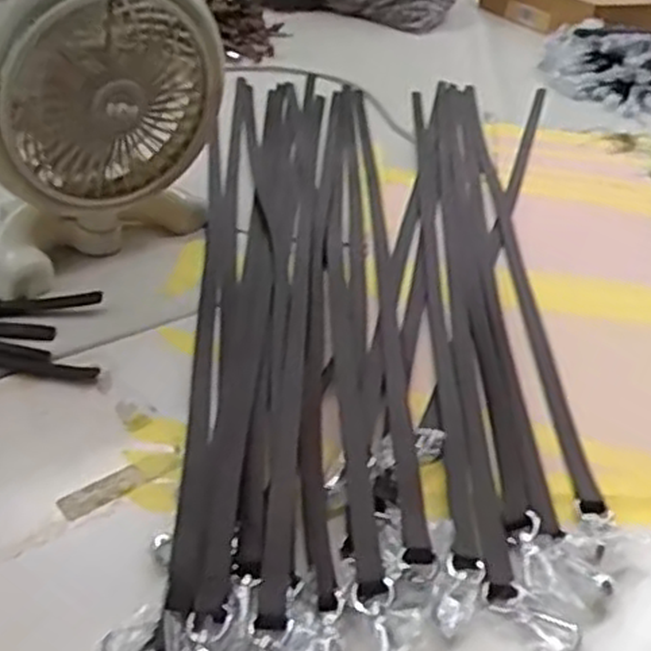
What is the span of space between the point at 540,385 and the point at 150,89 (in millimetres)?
417

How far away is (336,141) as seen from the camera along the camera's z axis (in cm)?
109.7

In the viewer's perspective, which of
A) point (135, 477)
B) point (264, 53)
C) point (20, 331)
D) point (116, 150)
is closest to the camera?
point (135, 477)

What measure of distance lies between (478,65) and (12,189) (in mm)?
959

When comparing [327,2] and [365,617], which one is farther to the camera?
[327,2]

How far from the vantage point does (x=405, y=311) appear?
71.0 centimetres

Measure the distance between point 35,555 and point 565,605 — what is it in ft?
0.982

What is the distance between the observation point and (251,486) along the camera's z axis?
0.503 metres

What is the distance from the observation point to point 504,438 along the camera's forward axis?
1.887ft

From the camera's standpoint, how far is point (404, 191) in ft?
3.101

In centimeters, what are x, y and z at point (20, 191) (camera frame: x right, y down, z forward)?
(-28.6, -12.6, 75.5)

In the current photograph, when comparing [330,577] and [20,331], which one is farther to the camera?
[20,331]

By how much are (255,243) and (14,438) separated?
336 mm

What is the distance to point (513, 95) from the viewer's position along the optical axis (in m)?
1.299

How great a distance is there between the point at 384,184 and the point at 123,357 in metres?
0.451

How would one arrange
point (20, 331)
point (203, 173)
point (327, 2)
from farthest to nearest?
point (327, 2), point (203, 173), point (20, 331)

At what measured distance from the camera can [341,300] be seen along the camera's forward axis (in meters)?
0.705

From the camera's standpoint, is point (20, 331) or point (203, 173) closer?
point (20, 331)

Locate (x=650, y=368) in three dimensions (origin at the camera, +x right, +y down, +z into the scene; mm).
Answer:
(268, 35, 683)

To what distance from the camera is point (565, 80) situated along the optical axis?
52.70 inches

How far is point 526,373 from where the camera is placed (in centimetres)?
64.2

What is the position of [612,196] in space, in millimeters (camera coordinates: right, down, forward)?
(341, -153, 976)

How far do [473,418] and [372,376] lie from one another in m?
0.082
